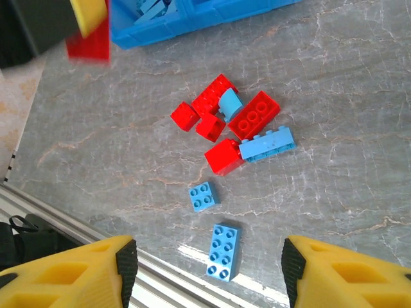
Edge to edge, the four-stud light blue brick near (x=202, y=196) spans 0.036 m.
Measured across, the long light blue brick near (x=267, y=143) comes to 0.026 m.
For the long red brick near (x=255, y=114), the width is 0.036 m.
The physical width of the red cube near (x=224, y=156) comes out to 0.043 m.
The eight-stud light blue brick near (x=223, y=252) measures 0.037 m across.
